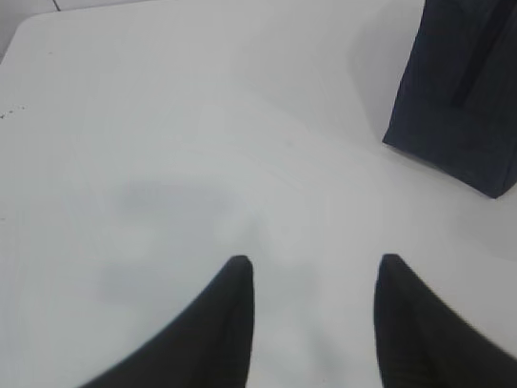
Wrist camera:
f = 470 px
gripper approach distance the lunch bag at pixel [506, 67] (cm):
25.9
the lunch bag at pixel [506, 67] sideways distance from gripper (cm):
14.8 right
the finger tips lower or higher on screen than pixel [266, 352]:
higher
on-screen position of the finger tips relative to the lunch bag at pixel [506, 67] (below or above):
below
